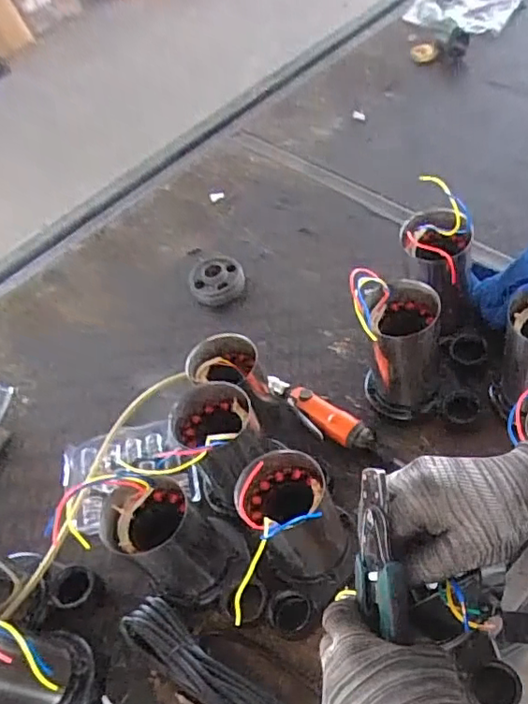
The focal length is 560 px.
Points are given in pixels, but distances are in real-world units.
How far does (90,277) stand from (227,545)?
65.1cm

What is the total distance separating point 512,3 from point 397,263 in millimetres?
850

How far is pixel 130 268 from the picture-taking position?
3.773 feet

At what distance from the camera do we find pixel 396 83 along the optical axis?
1.34 metres

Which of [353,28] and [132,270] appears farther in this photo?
[353,28]

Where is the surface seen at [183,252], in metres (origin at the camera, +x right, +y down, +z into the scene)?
(-0.134, -0.161, 1.150)

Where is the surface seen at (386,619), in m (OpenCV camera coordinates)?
(0.081, 0.181, 0.342)

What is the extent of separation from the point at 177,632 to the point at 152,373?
0.47 metres

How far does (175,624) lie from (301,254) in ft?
2.21

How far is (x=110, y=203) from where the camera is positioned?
4.280ft

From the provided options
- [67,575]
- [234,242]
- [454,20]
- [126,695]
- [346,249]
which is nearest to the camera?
[126,695]

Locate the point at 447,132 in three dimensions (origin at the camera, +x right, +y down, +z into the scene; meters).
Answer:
(0.368, -0.407, 1.177)

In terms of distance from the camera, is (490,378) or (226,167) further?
(226,167)

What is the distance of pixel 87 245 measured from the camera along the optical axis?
1220 millimetres

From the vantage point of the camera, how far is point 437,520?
349 mm

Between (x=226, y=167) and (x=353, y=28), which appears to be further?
(x=353, y=28)

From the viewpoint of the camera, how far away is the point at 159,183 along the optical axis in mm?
1295

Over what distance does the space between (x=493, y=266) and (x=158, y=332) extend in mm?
564

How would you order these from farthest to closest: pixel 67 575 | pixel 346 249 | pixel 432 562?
pixel 346 249 → pixel 67 575 → pixel 432 562

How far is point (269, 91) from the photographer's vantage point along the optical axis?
4.787 feet

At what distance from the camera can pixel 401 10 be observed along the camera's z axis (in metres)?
1.55

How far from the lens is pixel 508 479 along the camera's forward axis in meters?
0.35

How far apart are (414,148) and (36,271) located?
740 mm
